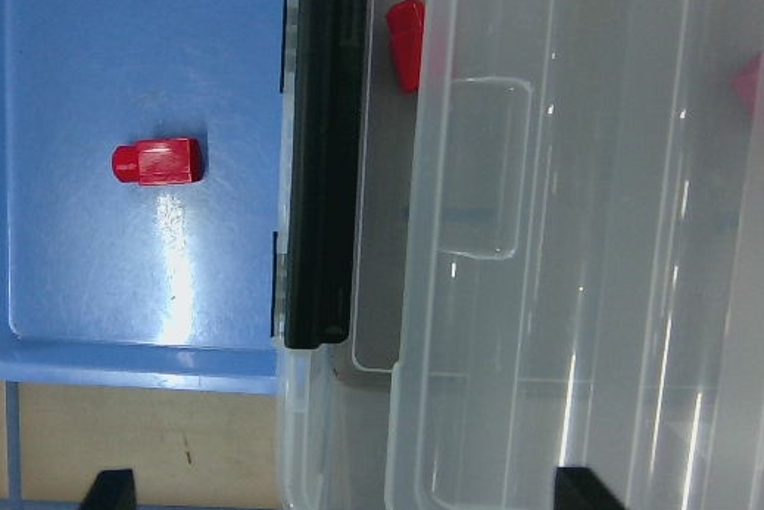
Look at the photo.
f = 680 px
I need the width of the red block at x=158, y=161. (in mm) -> 31 millimeters
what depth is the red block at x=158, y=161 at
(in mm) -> 470 millimeters
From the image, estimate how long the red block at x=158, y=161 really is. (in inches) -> 2.4 inches
